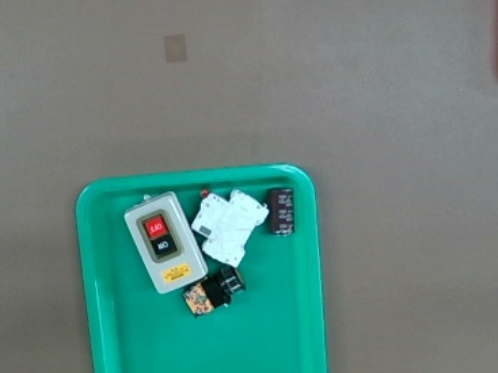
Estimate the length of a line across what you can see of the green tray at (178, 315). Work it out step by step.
True size ~ 26.4 cm
Opposite edges: (90, 323), (322, 302)
Size in the image = sqrt((322 - 90)**2 + (323 - 302)**2) = 233 px
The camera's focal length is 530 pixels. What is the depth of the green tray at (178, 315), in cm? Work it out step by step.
Distance from the camera = focal length * true size / size in the image = 530 * 26.4 / 233 = 60.1 cm
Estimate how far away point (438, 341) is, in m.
0.624
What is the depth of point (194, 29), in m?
0.579
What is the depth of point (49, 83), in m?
0.584
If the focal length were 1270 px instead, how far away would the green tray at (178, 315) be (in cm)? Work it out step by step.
Distance from the camera = focal length * true size / size in the image = 1270 * 26.4 / 233 = 143.9 cm
